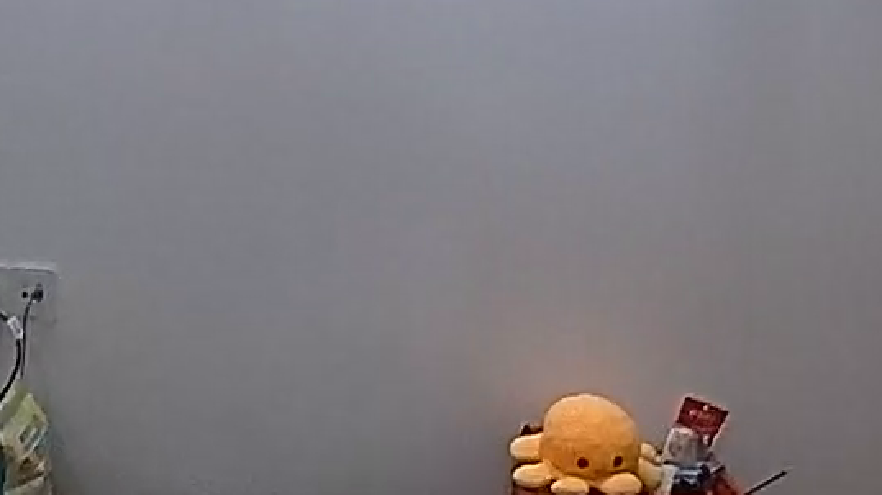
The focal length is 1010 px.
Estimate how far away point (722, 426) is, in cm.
158.0
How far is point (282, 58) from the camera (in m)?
1.466
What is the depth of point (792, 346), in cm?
156.0
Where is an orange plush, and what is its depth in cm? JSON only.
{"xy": [586, 448], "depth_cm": 137.2}
